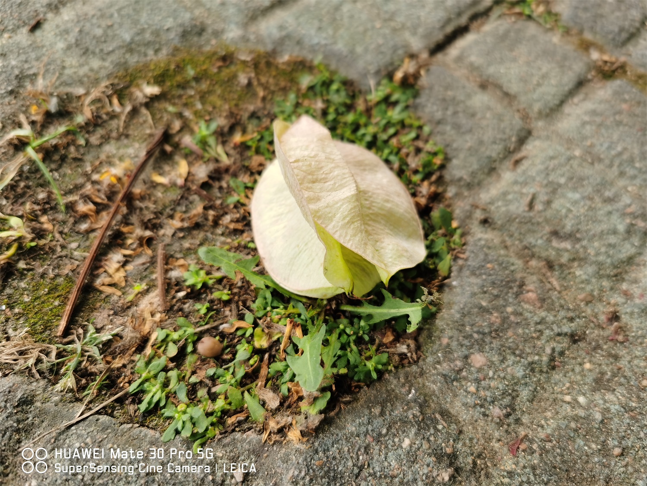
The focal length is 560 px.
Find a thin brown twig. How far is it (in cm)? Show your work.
Location: (105, 231)
Endpoints: (56, 334), (163, 128)
Size in the image = √((163 - 56)² + (334 - 128)²) = 232 px
Actual size ≈ 10.8 cm
Distance = focal length · actual size / size in the image = 560 · 10.8 / 232 = 26.1 cm
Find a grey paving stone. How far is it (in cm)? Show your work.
Location: (525, 63)
Endpoints: (465, 42), (579, 82)
Size in the image = √((579 - 465)² + (82 - 42)²) = 121 px
Actual size ≈ 6.8 cm
Distance = focal length · actual size / size in the image = 560 · 6.8 / 121 = 31.5 cm
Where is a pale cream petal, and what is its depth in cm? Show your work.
Location: (287, 239)
Endpoints: (261, 176), (313, 296)
Size in the image = √((313 - 261)² + (296 - 176)²) = 131 px
Actual size ≈ 5.6 cm
Distance = focal length · actual size / size in the image = 560 · 5.6 / 131 = 23.9 cm
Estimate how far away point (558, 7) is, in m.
0.33
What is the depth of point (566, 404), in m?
0.23
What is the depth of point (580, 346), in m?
0.24
